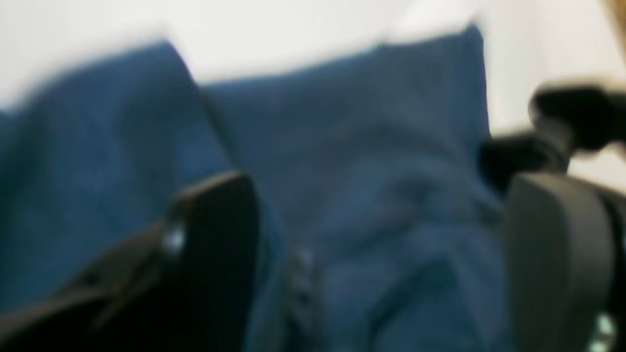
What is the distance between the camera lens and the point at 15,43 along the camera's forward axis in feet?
0.646

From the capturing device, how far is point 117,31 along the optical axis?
0.217m

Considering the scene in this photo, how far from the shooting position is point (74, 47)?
20.7 cm

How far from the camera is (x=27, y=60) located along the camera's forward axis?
197 millimetres

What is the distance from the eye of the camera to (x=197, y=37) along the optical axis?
0.234 metres

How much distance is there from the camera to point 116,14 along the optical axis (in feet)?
0.720

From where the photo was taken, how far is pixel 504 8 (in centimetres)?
37.0

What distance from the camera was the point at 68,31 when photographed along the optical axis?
0.208m
